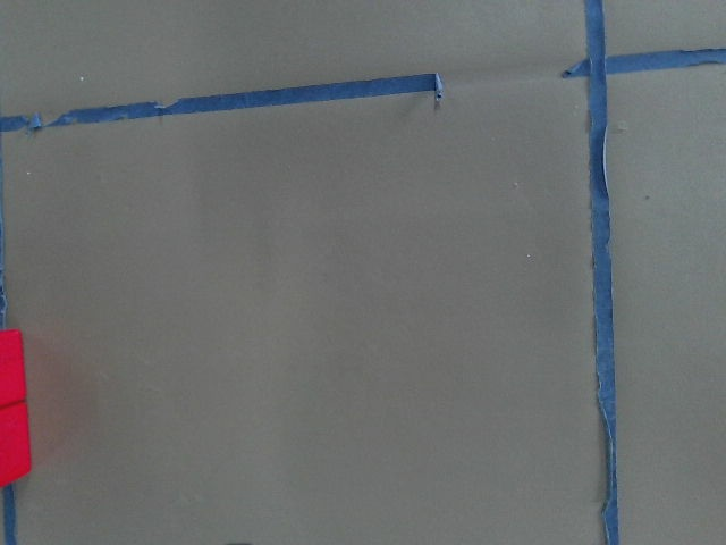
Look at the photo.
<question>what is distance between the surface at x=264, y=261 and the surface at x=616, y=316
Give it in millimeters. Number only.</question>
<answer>213</answer>
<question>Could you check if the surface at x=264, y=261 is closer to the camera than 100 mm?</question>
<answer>no</answer>
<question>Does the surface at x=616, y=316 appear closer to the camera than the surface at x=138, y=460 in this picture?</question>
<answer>yes</answer>
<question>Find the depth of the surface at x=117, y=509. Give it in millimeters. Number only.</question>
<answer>352</answer>
